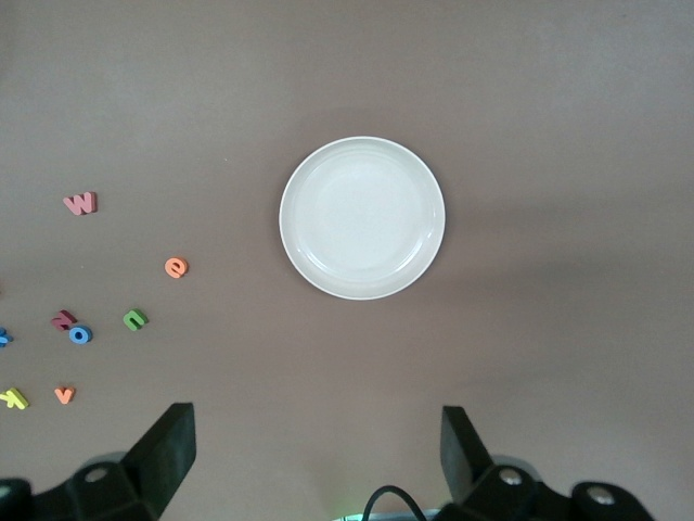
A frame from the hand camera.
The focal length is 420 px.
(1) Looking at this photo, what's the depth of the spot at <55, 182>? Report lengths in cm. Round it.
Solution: 51 cm
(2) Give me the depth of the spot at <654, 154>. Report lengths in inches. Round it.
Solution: 20 in
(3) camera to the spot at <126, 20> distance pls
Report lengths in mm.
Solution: 461 mm
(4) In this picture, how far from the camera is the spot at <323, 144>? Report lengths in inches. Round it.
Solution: 20 in
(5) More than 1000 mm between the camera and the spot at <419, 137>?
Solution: No
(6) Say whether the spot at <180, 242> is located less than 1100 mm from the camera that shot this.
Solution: Yes
